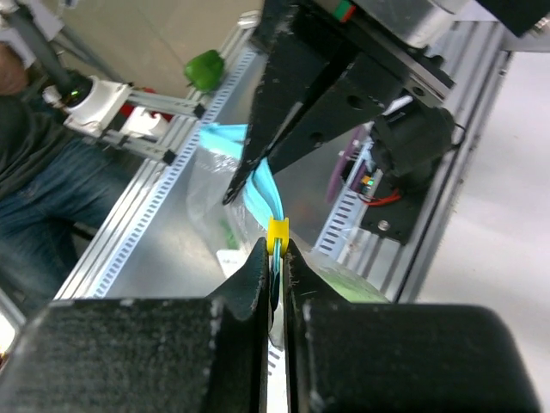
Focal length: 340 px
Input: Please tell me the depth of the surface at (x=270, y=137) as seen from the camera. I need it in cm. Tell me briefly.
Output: 17.2 cm from the camera.
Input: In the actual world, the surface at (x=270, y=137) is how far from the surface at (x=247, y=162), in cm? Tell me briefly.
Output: Approximately 2.3 cm.
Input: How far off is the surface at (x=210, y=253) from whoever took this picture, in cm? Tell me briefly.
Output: Somewhere near 57.7 cm.
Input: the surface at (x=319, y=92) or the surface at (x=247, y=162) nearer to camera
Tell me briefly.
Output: The surface at (x=319, y=92), by the look of it.
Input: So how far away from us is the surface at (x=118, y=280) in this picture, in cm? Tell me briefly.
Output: It's roughly 64.1 cm from the lens.
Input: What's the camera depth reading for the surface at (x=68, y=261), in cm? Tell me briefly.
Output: I'd estimate 105.4 cm.
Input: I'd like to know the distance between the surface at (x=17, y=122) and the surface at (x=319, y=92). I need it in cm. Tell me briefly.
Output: Just about 103.1 cm.
